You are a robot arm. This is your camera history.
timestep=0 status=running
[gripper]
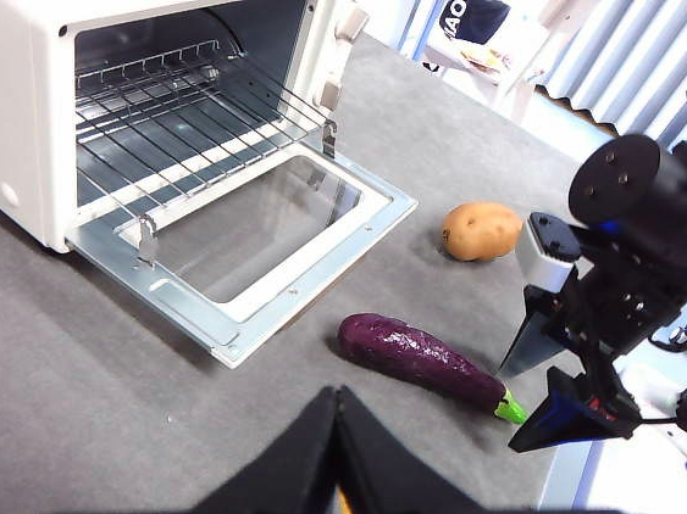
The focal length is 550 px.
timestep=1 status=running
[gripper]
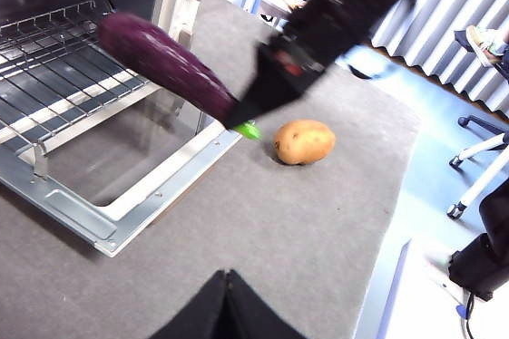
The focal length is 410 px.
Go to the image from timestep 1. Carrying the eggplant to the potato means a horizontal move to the right in the frame.
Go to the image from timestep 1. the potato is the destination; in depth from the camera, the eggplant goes farther
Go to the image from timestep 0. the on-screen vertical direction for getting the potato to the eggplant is down
